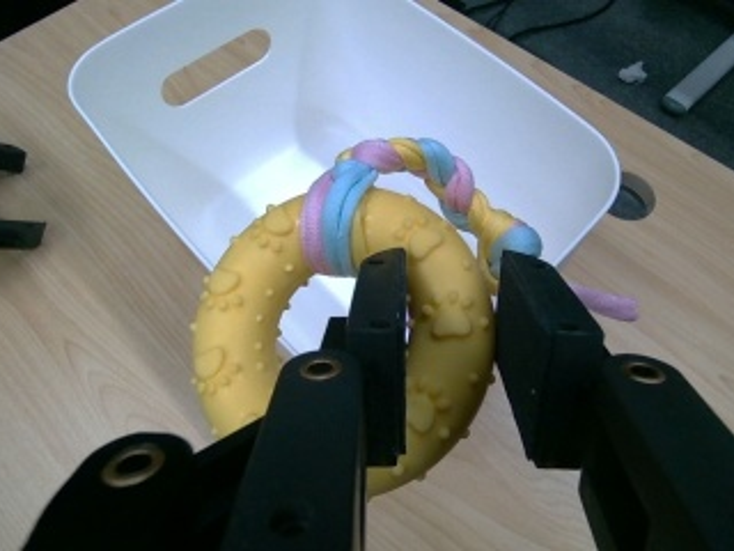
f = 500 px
**Question:** ok so the point at (377,386) and the point at (622,90), which one is further away from the camera in this shot
**Answer:** point at (622,90)

**Question:** Along the viewing direction, how far away is the point at (319,79) (mm)? Number only.
**Answer:** 389

**Question:** Report the depth value at the point at (141,471). Use mm. Number only.
**Answer:** 62

**Question:** Between the point at (30,205) and the point at (427,219), what's closest to the camera?
**Answer:** point at (427,219)

**Question:** From this vantage point, how far off is the point at (51,230) (mm)? Number only.
**Answer:** 411

**Question:** Could you work out the distance between the point at (30,205) and the point at (377,386) (mm)? Number only.
**Answer:** 446

